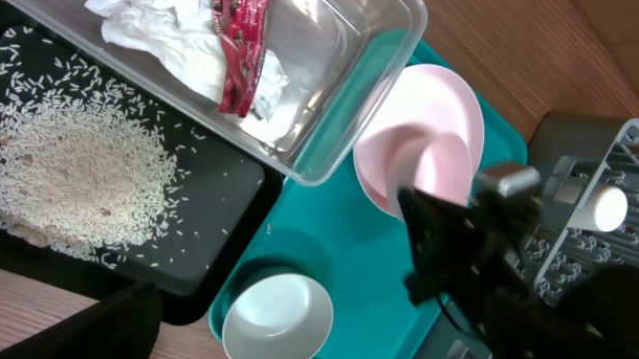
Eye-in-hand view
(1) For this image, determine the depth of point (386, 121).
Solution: Approximately 39.9 cm.
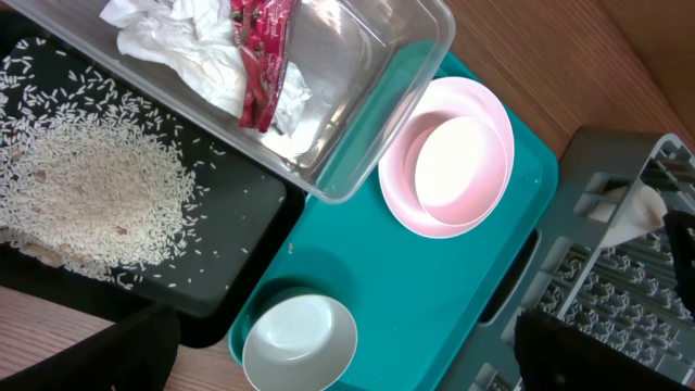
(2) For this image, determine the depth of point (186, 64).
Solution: Approximately 27.7 cm.
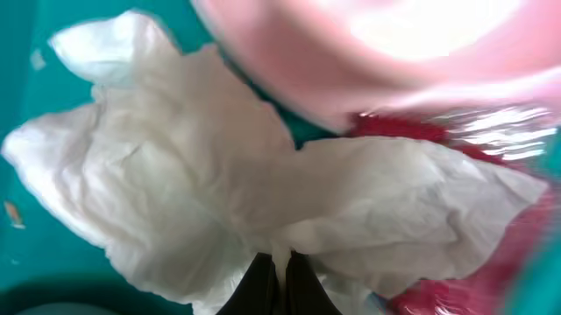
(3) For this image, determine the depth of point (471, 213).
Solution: Approximately 11.5 cm.
